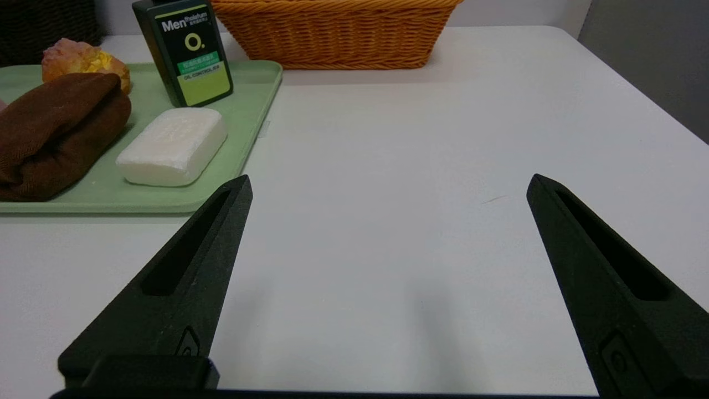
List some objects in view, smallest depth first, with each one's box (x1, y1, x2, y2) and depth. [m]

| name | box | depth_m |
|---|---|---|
| brown cloth | [0, 73, 131, 201] | 0.263 |
| white soap bar | [116, 108, 227, 186] | 0.276 |
| green tray | [0, 61, 282, 213] | 0.282 |
| black green bottle | [132, 0, 233, 107] | 0.335 |
| orange wicker basket | [211, 0, 463, 69] | 0.413 |

